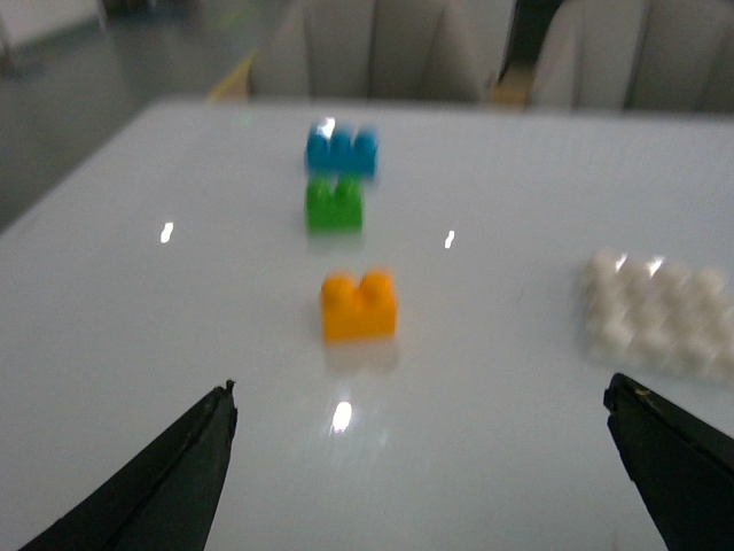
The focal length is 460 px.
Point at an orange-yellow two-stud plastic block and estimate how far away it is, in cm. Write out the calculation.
Pixel: (358, 312)
Edge pixels: (321, 309), (396, 303)
Apparent size = √((396 − 321)² + (309 − 303)²) = 75 px
Physical size ≈ 6.1 cm
Depth = focal length × physical size ÷ apparent size = 460 × 6.1 ÷ 75 = 37.4 cm
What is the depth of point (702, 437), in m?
0.078
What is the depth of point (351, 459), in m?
0.322
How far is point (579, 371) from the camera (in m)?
0.376
